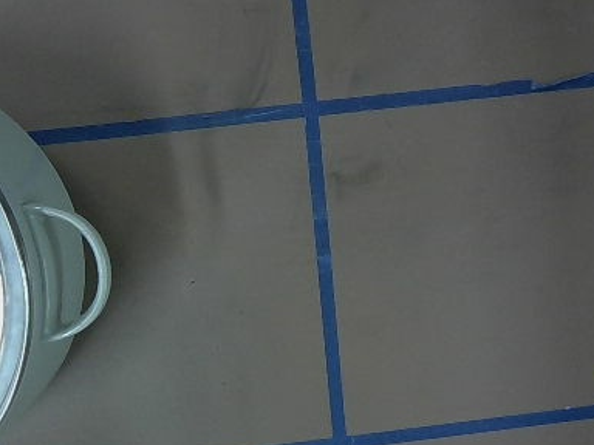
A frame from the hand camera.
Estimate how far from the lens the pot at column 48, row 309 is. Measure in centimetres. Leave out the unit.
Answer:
37
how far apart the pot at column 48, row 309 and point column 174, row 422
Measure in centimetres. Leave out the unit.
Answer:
17
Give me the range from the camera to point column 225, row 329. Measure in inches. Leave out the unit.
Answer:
20
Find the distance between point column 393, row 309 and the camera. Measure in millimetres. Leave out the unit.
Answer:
506
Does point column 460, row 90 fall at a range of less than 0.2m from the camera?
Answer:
no
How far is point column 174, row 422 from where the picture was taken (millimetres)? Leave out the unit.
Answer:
503
